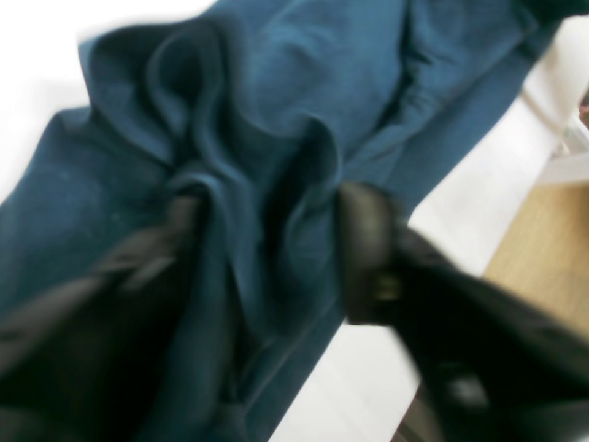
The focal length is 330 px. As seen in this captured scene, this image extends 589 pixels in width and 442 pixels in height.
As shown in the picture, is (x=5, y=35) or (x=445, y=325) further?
(x=5, y=35)

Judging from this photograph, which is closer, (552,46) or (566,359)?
(566,359)

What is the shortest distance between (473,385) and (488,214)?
0.669 ft

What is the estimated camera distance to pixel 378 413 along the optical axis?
0.682 ft

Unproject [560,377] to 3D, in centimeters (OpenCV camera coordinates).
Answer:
(4.0, 2.4, 5.1)

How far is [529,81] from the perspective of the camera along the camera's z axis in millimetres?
253

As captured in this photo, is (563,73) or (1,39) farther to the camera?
(563,73)

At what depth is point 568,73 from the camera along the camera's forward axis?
0.268 metres

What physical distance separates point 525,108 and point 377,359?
213 millimetres

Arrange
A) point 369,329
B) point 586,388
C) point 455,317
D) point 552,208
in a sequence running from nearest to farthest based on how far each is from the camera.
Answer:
point 586,388
point 455,317
point 369,329
point 552,208

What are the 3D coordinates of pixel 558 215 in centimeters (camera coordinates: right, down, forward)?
(96.1, -1.9, 123.0)

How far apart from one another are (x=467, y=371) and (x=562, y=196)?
150.0 centimetres

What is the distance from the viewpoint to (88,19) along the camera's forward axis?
0.153m

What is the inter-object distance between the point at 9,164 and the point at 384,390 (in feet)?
0.777

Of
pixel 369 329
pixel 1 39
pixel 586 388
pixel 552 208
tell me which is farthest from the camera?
pixel 552 208

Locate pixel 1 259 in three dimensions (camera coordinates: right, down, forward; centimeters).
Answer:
(-10.8, 1.4, 11.9)

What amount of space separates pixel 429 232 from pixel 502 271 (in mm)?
1173

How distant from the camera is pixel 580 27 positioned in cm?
27.3

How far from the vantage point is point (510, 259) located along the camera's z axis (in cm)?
119.4

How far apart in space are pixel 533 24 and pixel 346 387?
28.3 cm

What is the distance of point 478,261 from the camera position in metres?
0.236

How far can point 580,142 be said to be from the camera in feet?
3.225

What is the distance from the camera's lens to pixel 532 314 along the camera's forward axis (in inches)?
2.49
